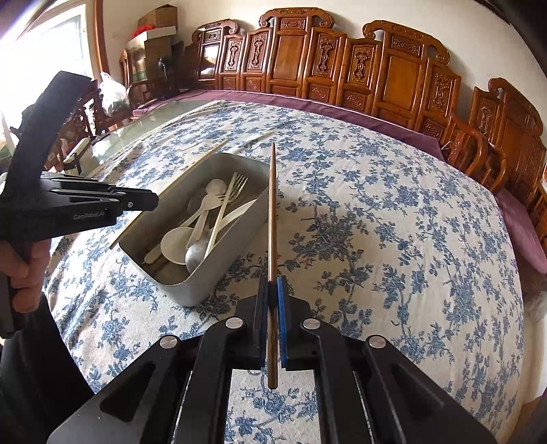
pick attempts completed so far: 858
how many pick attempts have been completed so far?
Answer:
858 pick attempts have been completed so far.
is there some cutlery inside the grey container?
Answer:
yes, there is
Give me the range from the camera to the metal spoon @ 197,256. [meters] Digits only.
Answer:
0.223
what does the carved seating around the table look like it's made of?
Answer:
dark brown wood
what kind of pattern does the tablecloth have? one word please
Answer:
floral
